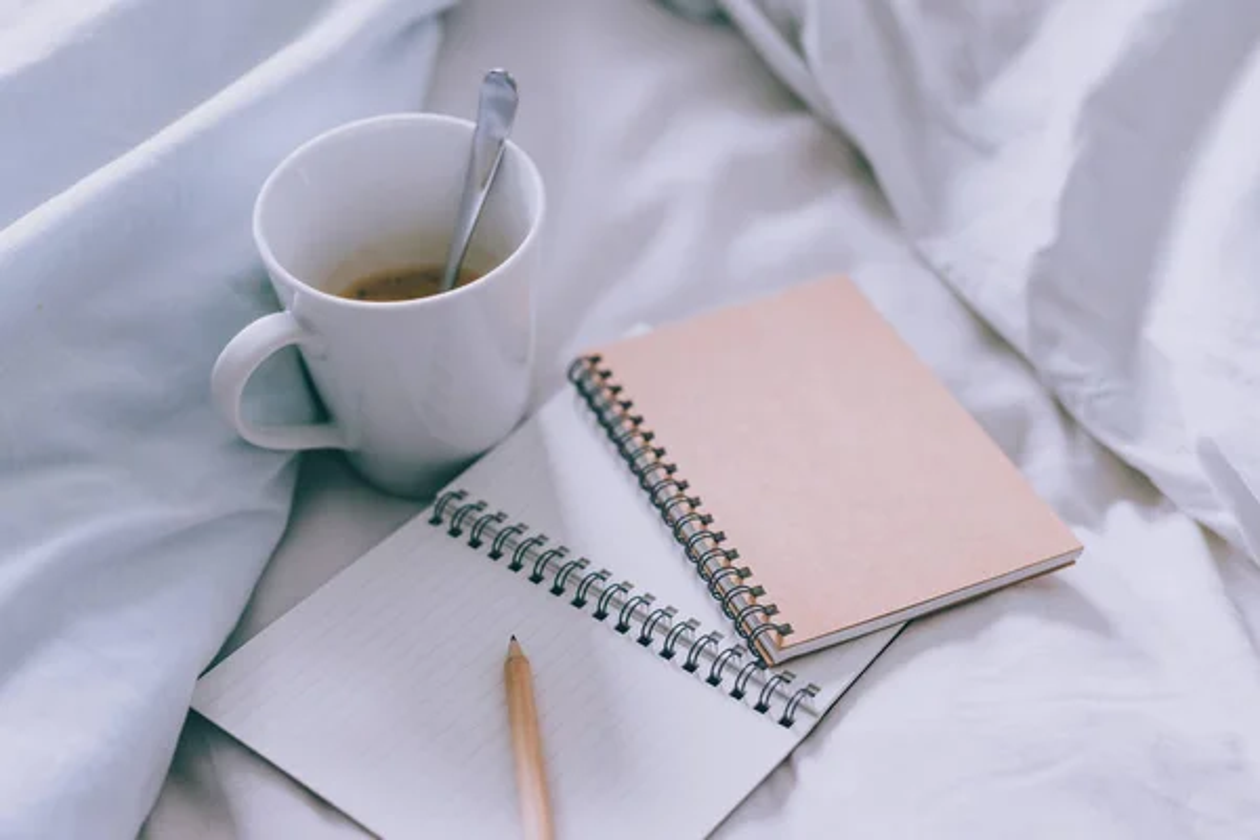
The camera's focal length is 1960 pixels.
Across, is the white spiral notebook located at x=578, y=628 bigger than 28 centimetres?
no
How far back from the lens is the metal spoon? A rough figure will do.
58 centimetres
Determine whether the white ceramic mug is narrower than 12 centimetres.
yes
How much is the width of the beige notebook cover? A rough figure will do.
10 centimetres
How much length does the beige notebook cover have? A rough figure will do.
15 centimetres
